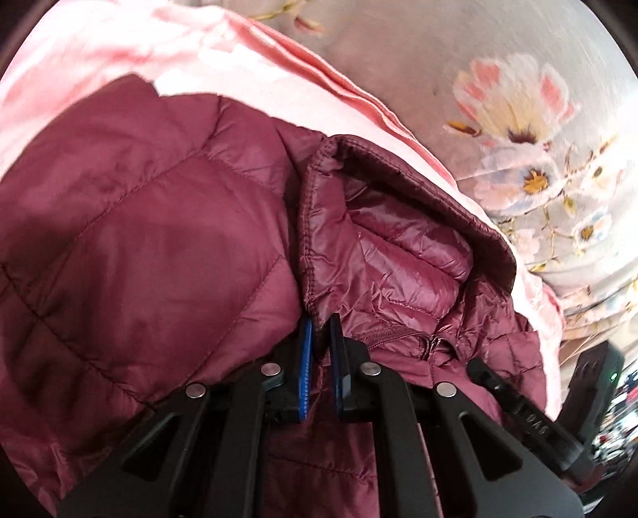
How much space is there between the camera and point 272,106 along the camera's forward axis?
0.647 feet

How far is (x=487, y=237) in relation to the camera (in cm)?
18.0

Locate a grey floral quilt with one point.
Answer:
[499,80]

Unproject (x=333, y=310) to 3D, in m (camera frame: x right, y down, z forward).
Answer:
(0.007, 0.026, 0.119)

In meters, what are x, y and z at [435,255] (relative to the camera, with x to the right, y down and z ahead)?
(0.100, -0.003, 0.193)

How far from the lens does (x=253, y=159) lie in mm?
130

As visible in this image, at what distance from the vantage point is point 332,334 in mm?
102

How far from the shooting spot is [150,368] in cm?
7.0

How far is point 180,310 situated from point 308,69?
0.32 meters

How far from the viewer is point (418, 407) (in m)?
0.06

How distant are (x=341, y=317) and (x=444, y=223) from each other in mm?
126

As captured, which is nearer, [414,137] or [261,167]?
[261,167]

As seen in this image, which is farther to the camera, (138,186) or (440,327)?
(440,327)

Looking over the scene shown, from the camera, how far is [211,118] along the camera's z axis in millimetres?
121

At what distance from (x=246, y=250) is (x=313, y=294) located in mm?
37

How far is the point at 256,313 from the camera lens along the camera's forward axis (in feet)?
0.33

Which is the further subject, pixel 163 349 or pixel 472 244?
pixel 472 244

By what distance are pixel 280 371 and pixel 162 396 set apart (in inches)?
1.96

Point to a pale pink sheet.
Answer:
(120, 48)
